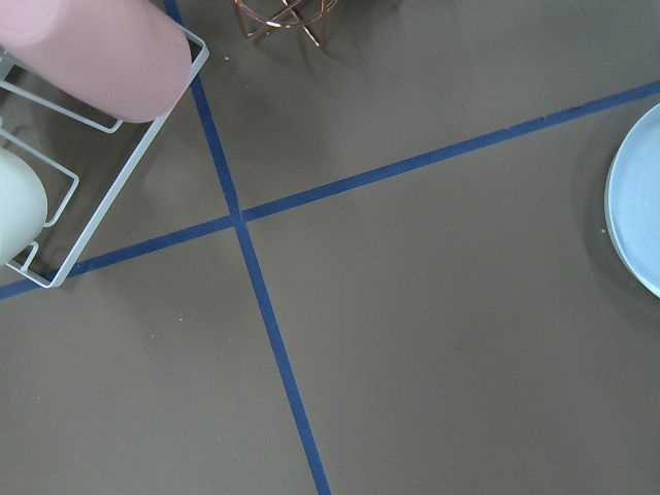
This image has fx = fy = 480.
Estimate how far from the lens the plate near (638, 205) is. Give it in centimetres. The depth is 39.4 centimetres.
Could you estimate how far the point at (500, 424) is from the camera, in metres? I'd estimate 0.389 metres.
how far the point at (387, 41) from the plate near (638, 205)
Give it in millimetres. Approximately 247 millimetres.
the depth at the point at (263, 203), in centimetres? The depth is 38.6 centimetres.
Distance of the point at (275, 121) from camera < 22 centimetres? nope
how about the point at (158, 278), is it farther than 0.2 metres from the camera yep
